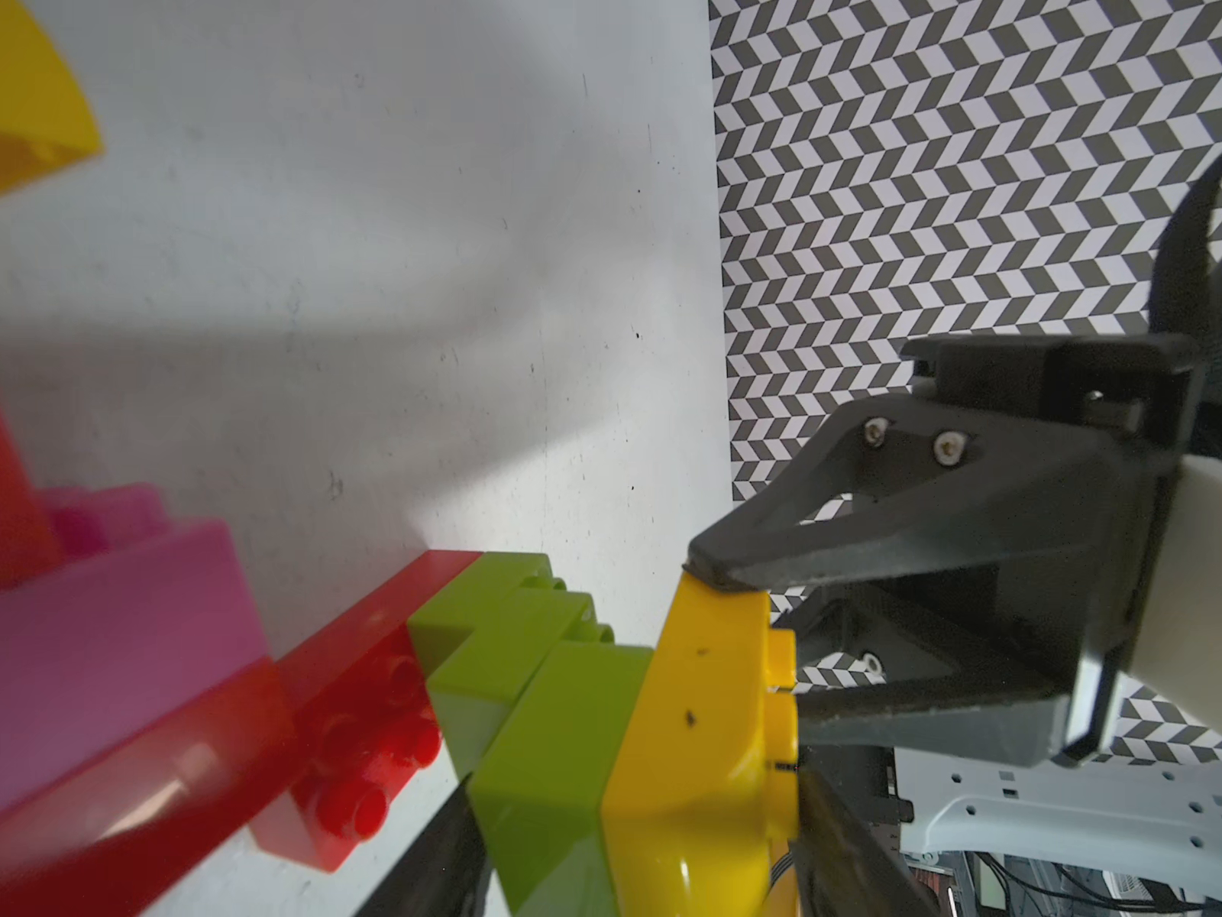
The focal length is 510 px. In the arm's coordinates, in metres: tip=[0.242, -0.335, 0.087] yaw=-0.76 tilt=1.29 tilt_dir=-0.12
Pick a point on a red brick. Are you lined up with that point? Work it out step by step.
Red brick: at (363, 713)
Going straight down, the gripper lands at: (421, 754)
Error right in the picture ≈ -0.013 m
Error up in the picture ≈ 0.011 m
Picture right, in the arm's axes = (cos(yaw), sin(yaw)) = (cos(-0.76), sin(-0.76)) = (0.725, -0.689)
Picture up, in the arm's axes = (-sin(yaw), cos(yaw)) = (0.689, 0.725)
Move = error right * picture right + error up * picture up = -0.013 * (0.725, -0.689) + 0.011 * (0.689, 0.725) = (-0.002, 0.017) m
New position = tip + move = (0.242, -0.335) + (-0.002, 0.017) = (0.240, -0.318) m
Distance to move = sqrt((-0.002)^2 + 0.017^2) = 0.017 m
Lined up (within 0.02 m)? 0.017 < 0.02, so yes
